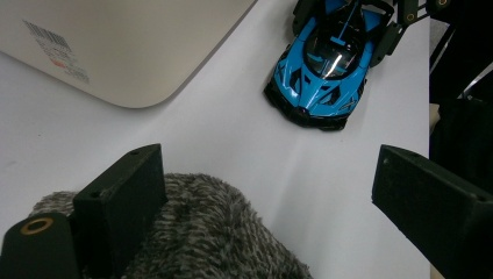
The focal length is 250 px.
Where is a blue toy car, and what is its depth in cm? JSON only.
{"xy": [314, 88], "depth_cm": 18.3}
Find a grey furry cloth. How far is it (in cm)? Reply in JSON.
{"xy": [209, 241], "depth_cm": 9.2}
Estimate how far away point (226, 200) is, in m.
0.114
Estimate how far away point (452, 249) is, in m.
0.065
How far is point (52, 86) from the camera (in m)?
0.185
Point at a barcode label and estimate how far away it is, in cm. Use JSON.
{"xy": [38, 31], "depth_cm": 12.7}
